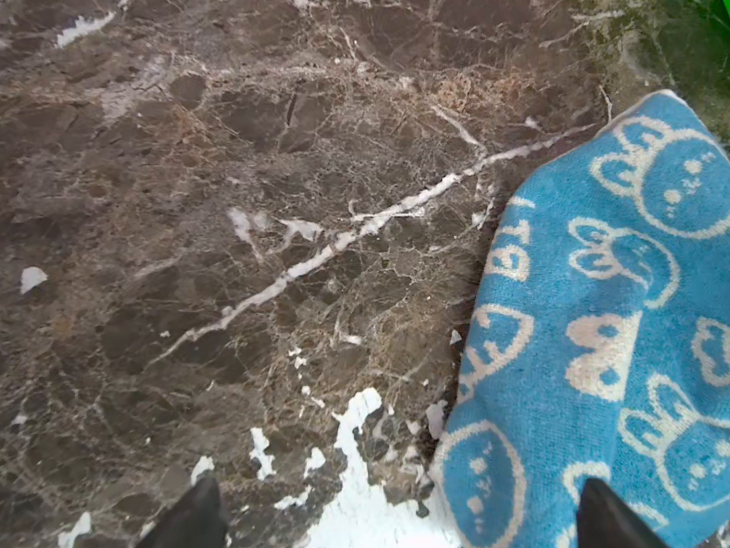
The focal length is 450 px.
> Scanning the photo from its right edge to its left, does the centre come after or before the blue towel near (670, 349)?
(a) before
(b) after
b
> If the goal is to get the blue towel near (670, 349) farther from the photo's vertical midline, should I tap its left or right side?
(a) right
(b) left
b
